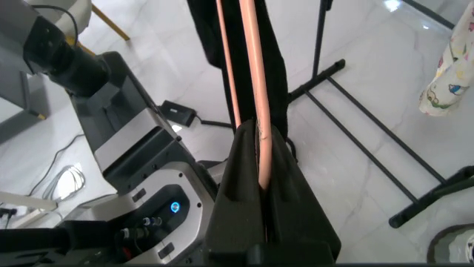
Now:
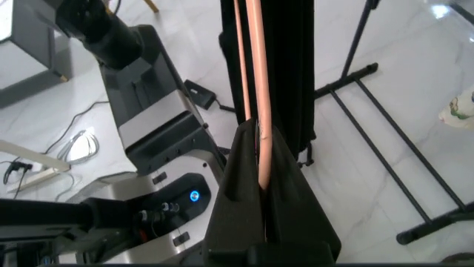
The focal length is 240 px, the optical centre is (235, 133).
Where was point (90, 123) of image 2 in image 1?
[73, 157]
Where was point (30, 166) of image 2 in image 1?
[15, 211]
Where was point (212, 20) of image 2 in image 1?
[182, 41]
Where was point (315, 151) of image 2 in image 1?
[298, 151]
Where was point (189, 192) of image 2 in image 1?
[170, 204]
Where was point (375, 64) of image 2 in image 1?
[342, 61]
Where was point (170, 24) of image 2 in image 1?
[143, 49]
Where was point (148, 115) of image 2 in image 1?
[121, 136]
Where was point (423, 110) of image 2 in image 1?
[393, 96]
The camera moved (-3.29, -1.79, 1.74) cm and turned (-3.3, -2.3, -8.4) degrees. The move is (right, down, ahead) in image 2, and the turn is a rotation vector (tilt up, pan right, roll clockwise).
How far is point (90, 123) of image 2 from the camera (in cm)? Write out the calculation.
Same point in image 1: (73, 157)
Lens distortion: small
Without the rotation = (73, 157) rotated by (3.3, 2.3, 8.4) degrees = (86, 120)
Shift in x = 86 - 90 = -4 px, too small to triangulate
Estimated depth ≈ 142.9 cm
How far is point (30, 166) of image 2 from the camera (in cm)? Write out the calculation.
Same point in image 1: (15, 211)
Lens distortion: too large to triangulate
Estimated depth ≈ 135.2 cm
